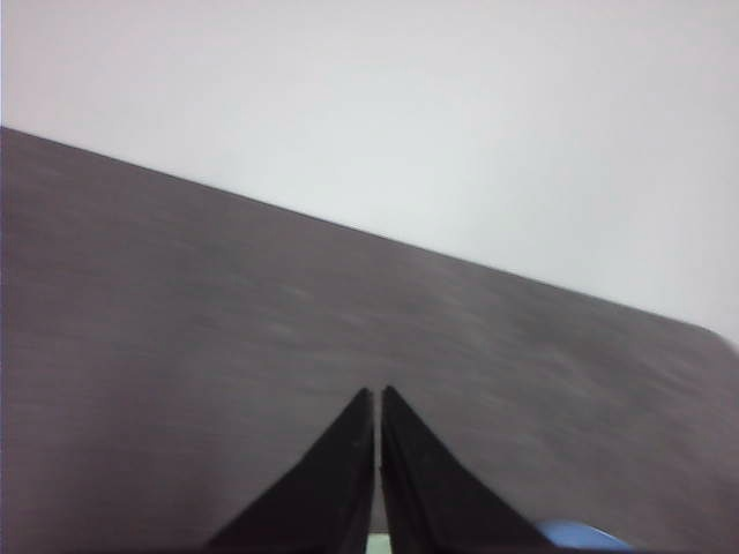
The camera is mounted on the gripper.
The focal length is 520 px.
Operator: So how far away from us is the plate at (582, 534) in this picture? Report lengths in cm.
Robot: I'd estimate 47.3 cm.
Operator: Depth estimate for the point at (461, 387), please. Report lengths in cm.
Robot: Its depth is about 60.5 cm.
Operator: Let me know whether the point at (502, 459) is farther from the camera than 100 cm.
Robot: No.
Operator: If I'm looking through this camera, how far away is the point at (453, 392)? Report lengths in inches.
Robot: Its depth is about 23.3 in.
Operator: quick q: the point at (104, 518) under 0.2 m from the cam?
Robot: No.
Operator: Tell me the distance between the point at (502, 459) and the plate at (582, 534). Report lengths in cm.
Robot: Straight line: 9.7 cm.
